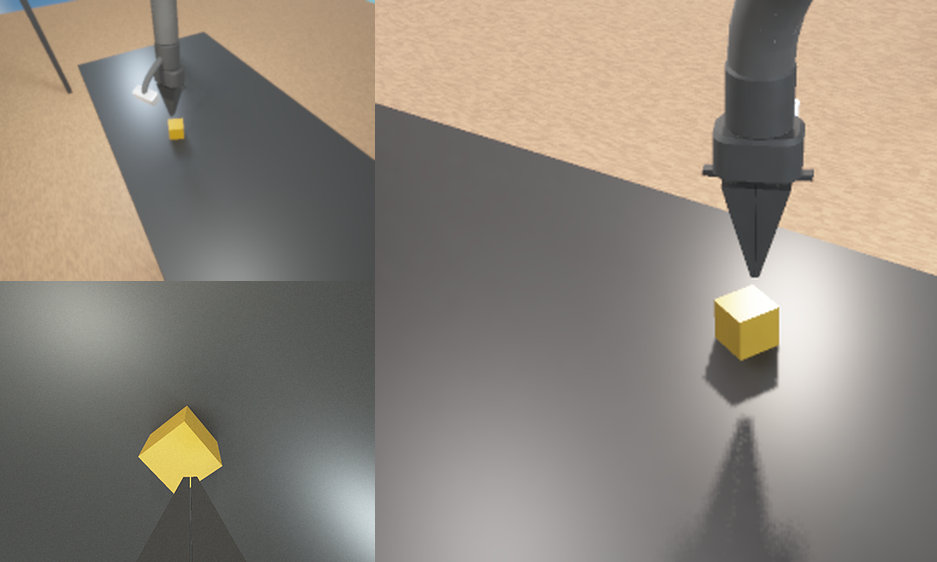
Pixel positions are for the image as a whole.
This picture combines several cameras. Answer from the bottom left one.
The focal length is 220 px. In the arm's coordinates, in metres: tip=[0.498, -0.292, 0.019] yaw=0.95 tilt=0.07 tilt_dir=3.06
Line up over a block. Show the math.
Block: pixel (181, 450)
Going straight down, the gripper lands at: (191, 459)
Offset right in the image ≈ -0.007 m
Offset up in the image ≈ 0.007 m
Image right, in the arm's axes = (cos(yaw), sin(yaw)) = (cos(0.95), sin(0.95)) = (0.582, 0.813)
Image up, in the arm's axes = (-sin(yaw), cos(yaw)) = (-0.813, 0.582)
Move = offset right × image right + offset up × image up = -0.007 × (0.582, 0.813) + 0.007 × (-0.813, 0.582) = (-0.010, -0.002) m
Goal = tip + move = (0.498, -0.292) + (-0.010, -0.002) = (0.488, -0.294) m
Distance to move = √((-0.010)² + (-0.002)²) = 0.010 m
Lined up to begin with (within 0.02 m)? 0.010 < 0.02, so yes
